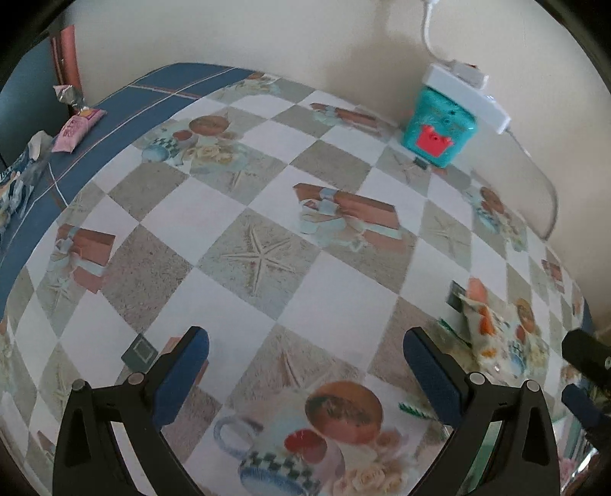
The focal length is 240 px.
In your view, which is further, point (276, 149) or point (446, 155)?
point (446, 155)

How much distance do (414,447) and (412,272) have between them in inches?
5.33

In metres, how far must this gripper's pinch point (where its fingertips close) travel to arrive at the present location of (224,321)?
0.048

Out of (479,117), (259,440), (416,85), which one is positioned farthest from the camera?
(416,85)

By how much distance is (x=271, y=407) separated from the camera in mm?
116

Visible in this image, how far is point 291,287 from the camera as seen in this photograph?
0.152 meters

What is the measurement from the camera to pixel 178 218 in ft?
0.524

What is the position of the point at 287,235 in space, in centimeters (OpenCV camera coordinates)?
(-1.2, -1.9, 16.9)

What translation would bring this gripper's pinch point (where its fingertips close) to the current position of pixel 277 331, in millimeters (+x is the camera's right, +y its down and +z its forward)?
(-16, 7, 7)

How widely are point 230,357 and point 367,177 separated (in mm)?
196

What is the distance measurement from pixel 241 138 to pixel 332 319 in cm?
19.5

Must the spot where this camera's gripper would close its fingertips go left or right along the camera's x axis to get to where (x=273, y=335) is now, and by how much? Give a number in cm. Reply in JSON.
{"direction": "left", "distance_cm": 1.8}

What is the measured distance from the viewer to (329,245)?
17.1cm

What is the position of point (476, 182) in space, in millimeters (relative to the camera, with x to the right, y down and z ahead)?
(256, -118, 265)

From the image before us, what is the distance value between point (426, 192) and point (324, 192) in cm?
12.0

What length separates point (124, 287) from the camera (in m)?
0.129

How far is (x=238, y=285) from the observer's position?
146 millimetres

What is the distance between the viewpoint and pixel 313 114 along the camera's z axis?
0.840ft

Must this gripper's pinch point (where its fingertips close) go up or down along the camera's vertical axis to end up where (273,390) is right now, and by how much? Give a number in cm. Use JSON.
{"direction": "down", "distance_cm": 4.0}

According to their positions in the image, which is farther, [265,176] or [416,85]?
[416,85]

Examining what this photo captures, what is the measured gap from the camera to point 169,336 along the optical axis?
0.123 meters

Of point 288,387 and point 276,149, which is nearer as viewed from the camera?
point 288,387

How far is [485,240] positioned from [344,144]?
197mm

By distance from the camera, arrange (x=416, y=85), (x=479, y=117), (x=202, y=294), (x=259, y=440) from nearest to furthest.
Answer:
1. (x=259, y=440)
2. (x=202, y=294)
3. (x=479, y=117)
4. (x=416, y=85)

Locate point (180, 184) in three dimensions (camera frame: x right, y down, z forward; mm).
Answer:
(-106, -67, 174)

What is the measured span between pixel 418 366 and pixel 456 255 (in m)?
0.148

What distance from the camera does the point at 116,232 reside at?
14.4 centimetres
